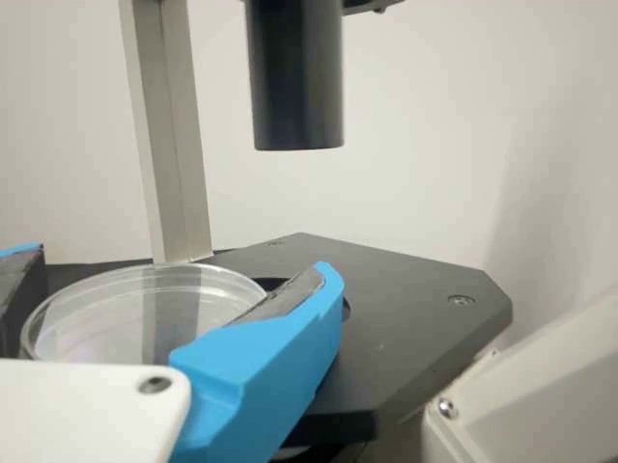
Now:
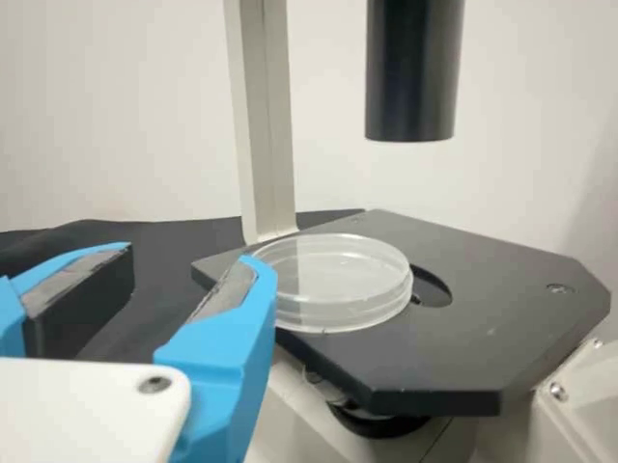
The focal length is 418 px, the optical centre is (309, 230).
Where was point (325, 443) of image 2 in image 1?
out of view
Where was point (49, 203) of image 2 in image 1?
out of view
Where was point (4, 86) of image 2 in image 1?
out of view
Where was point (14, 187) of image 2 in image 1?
out of view
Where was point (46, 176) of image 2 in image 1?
out of view
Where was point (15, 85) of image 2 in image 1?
out of view
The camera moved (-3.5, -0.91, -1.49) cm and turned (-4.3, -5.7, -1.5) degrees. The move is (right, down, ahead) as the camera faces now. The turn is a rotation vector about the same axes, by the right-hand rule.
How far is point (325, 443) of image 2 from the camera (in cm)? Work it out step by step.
In image 1: out of view, so can't triangulate
Depth by eye ≈ 25.7 cm
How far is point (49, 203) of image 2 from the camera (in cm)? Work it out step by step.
In image 1: out of view, so can't triangulate
Depth by eye ≈ 108.4 cm
